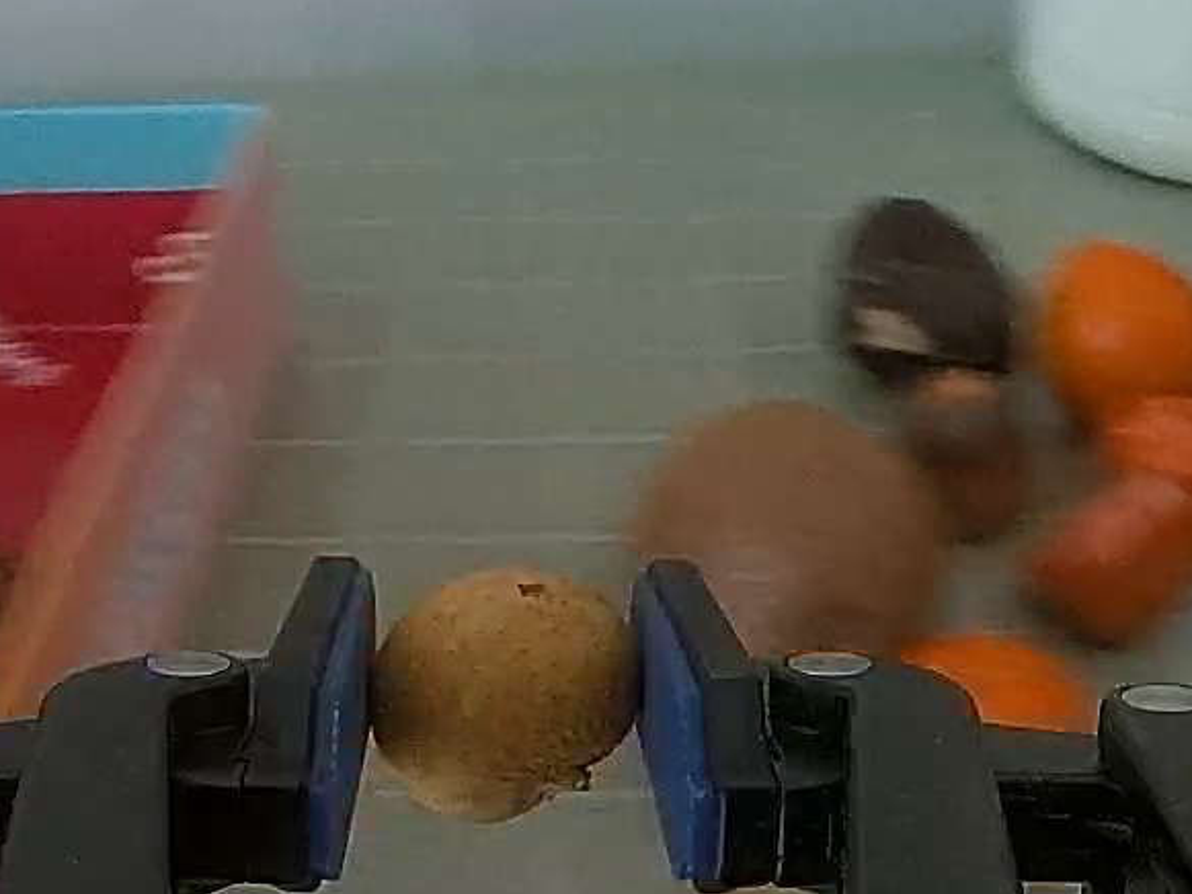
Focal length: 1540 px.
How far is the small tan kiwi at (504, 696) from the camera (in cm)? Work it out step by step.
True span ≈ 2.2 cm
Opposite edges: (504, 569), (504, 819)
Apparent span = 819 − 569 = 250 px
Depth = focal length × true span ÷ apparent span = 1540 × 2.2 ÷ 250 = 13.6 cm
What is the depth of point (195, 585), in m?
0.284
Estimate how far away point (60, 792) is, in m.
0.083
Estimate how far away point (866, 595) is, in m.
0.230
